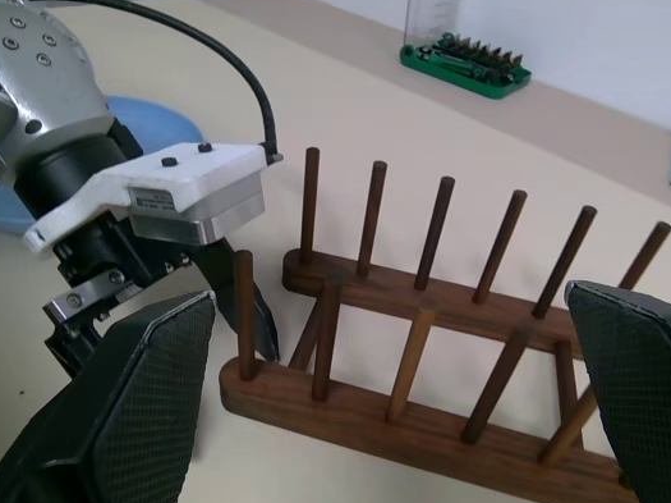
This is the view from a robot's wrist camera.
- Distance of the spot at pixel (x=193, y=314) from the lens? Roughly is fine.
- Depth: 9 centimetres.
- Distance of the rack seen at (x=456, y=399) from the lens? Roughly is fine.
- Depth: 26 centimetres.
- Distance of the spot at pixel (x=38, y=232) from the lens? Roughly is fine.
- Depth: 20 centimetres.
